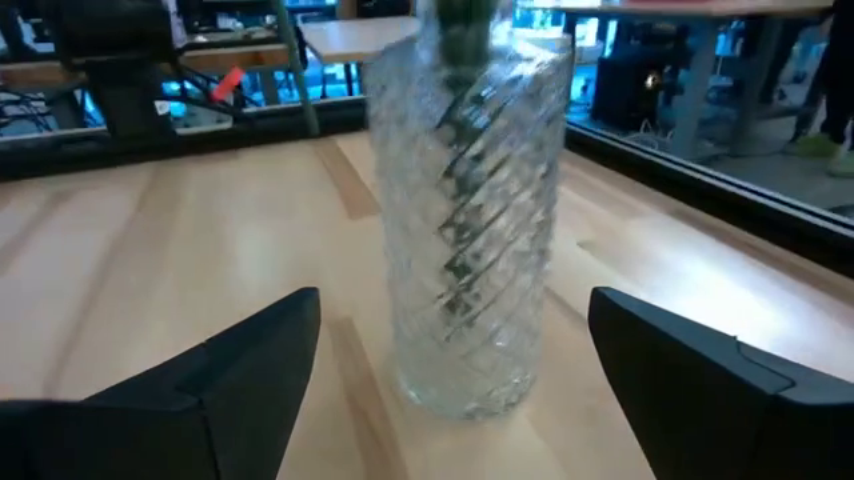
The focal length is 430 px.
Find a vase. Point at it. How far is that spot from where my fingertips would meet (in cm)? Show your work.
Where the fingertips would meet: at (466, 309), depth ≈ 10.9 cm
Vase: at (467, 88), depth ≈ 10.3 cm
Ahead = object depth − fingertip depth = 10.3 − 10.9 = -0.6 cm
Right of the fingertips ≈ 0.0 cm
Down from the fingertips ≈ -5.4 cm
Straight-line distance = √(ahead² + right² + down²) = √((-0.6)² + 0.0² + (-5.4)²) = 5.4 cm
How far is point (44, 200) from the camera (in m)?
0.351
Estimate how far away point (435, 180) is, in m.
0.113
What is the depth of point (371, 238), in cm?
28.1
